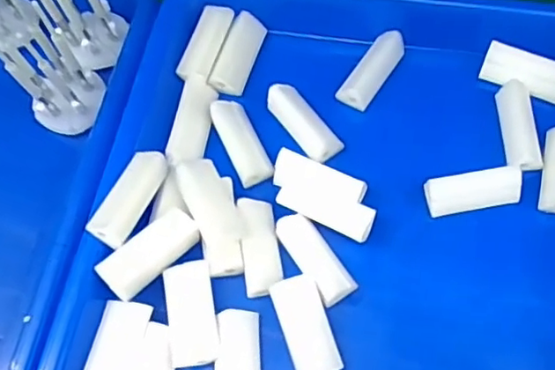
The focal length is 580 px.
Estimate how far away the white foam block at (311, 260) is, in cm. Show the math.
Edges: (284, 216), (343, 298)
Actual size ≈ 4.8 cm
Apparent size = sqrt((343 - 284)^2 + (298 - 216)^2) = 101 px
Depth = focal length * actual size / apparent size = 580 * 4.8 / 101 = 27.6 cm
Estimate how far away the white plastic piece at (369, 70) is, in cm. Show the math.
Edges: (399, 32), (347, 105)
Actual size ≈ 4.9 cm
Apparent size = sqrt((399 - 347)^2 + (105 - 32)^2) = 90 px
Depth = focal length * actual size / apparent size = 580 * 4.9 / 90 = 31.6 cm
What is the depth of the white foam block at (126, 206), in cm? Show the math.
Edges: (160, 153), (100, 240)
Actual size ≈ 4.9 cm
Apparent size = sqrt((160 - 100)^2 + (240 - 153)^2) = 106 px
Depth = focal length * actual size / apparent size = 580 * 4.9 / 106 = 26.8 cm
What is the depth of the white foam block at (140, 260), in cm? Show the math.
Edges: (108, 287), (190, 217)
Actual size ≈ 4.9 cm
Apparent size = sqrt((190 - 108)^2 + (287 - 217)^2) = 108 px
Depth = focal length * actual size / apparent size = 580 * 4.9 / 108 = 26.3 cm
